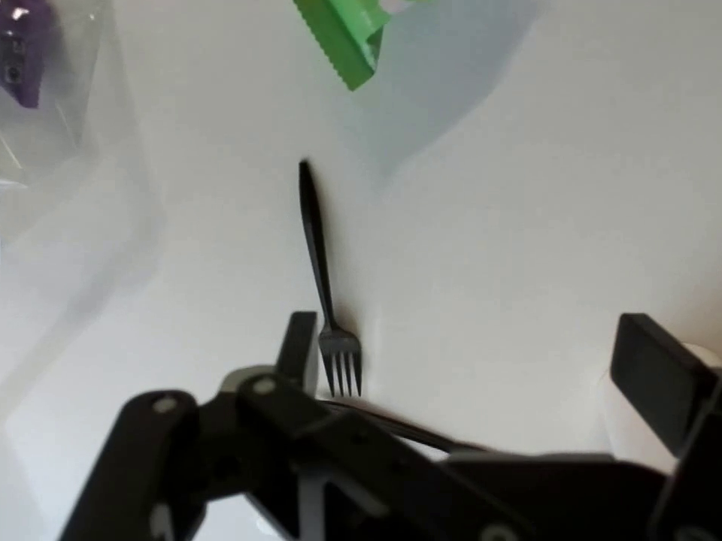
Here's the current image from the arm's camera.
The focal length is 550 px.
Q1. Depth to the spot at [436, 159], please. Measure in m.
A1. 0.267 m

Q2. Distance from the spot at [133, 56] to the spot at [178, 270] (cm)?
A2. 11.6 cm

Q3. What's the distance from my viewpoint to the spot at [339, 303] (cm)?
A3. 31.7 cm

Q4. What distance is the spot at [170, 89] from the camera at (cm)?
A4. 26.0 cm

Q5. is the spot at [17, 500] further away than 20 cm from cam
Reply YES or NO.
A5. YES

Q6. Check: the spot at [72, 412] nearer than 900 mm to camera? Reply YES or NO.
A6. YES

